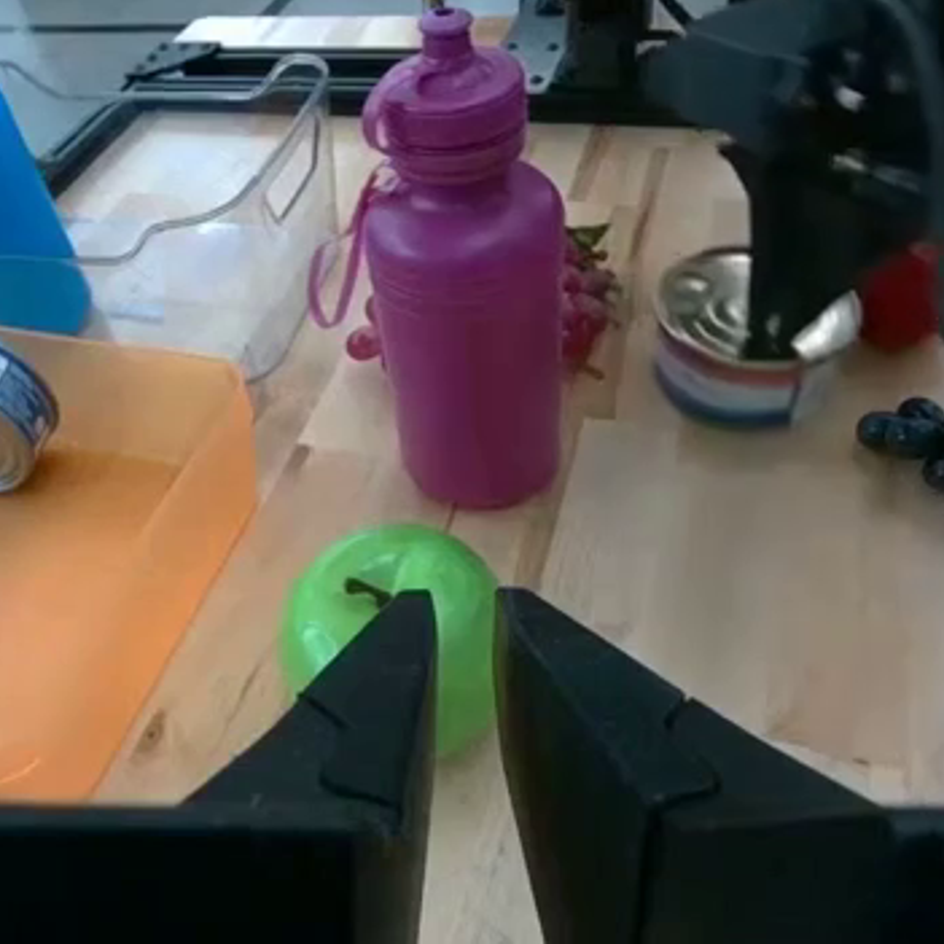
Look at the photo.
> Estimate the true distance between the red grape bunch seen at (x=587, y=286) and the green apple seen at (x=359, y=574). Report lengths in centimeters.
22.8 cm
